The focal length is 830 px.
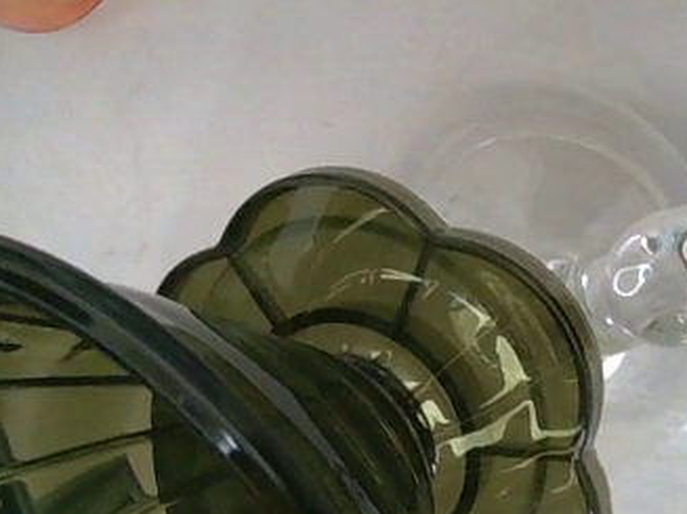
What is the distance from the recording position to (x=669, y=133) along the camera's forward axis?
21.8 cm

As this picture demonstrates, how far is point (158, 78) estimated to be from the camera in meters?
0.303

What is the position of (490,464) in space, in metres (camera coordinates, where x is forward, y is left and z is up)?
(0.136, -0.025, -0.035)

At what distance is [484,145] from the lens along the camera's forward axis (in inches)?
9.68

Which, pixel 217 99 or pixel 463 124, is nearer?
pixel 463 124

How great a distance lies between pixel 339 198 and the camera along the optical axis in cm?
14.2

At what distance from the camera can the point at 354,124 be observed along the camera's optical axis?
0.876ft

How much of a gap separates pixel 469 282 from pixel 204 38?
0.186 m

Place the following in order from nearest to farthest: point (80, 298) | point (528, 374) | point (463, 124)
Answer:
point (80, 298), point (528, 374), point (463, 124)

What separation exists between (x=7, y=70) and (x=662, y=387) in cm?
27.2

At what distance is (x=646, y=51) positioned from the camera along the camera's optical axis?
0.217 metres

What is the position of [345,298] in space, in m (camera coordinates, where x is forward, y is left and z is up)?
(0.145, -0.001, -0.008)

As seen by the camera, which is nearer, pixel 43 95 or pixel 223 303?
pixel 223 303

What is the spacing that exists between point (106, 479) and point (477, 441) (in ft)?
0.208

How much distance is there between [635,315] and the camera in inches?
5.11

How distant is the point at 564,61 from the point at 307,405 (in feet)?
0.573

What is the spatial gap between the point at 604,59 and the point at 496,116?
0.034 metres

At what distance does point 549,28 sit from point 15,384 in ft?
0.550

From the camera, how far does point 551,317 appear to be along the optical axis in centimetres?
12.8

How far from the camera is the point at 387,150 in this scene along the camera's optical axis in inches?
10.35

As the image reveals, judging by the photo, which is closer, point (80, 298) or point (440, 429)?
point (80, 298)

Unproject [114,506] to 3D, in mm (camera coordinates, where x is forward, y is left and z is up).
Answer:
(142, 39, -43)

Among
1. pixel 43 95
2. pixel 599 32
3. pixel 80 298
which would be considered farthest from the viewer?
pixel 43 95
